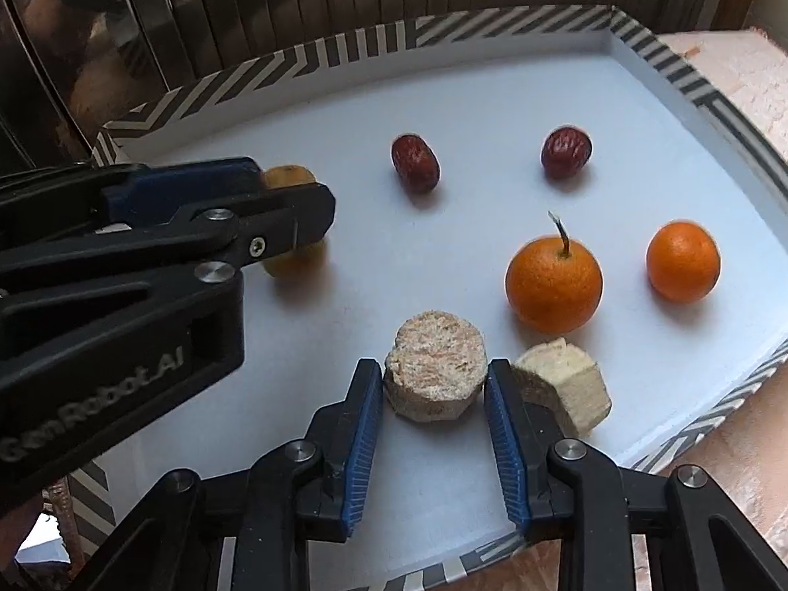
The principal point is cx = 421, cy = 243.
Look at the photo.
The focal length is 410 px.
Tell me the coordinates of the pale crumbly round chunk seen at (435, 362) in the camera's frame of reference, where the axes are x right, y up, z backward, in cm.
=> [0.3, -2.7, -11.5]
